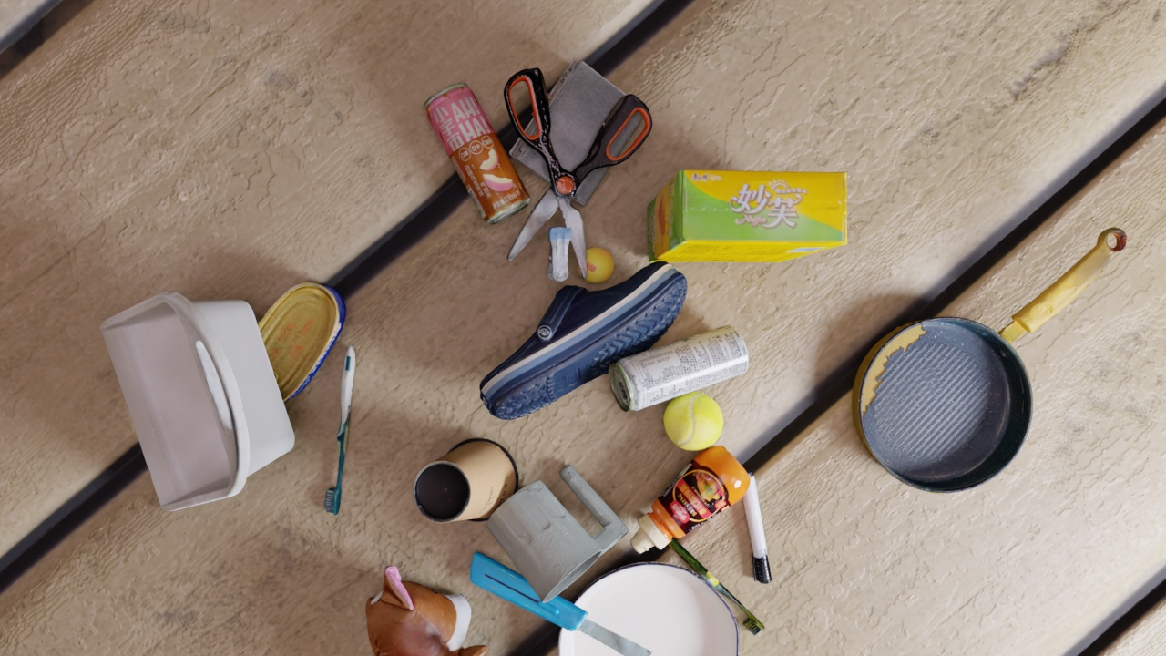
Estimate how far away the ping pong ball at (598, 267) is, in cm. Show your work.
Opposite edges: (599, 246), (599, 283)
True span ≈ 4.1 cm
Span in pixels = 283 - 246 = 37 px
Focal length ≈ 840 px
Depth = focal length * true span / span in pixels = 840 * 4.1 / 37 = 93.1 cm
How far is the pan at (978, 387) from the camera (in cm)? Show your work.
Opposite edges: (857, 372), (1126, 244)
True span ≈ 33.1 cm
Span in pixels = sqrt((1126 - 857)^2 + (372 - 244)^2) = 298 px
Depth = focal length * true span / span in pixels = 840 * 33.1 / 298 = 93.3 cm
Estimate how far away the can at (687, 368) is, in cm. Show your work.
Opposite edges: (611, 390), (745, 346)
True span ≈ 15.4 cm
Span in pixels = sqrt((745 - 611)^2 + (390 - 346)^2) = 141 px
Depth = focal length * true span / span in pixels = 840 * 15.4 / 141 = 91.7 cm
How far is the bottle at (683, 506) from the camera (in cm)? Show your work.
Opposite edges: (630, 542), (744, 468)
True span ≈ 15.0 cm
Span in pixels = sqrt((744 - 630)^2 + (542 - 468)^2) = 136 px
Depth = focal length * true span / span in pixels = 840 * 15.0 / 136 = 92.6 cm
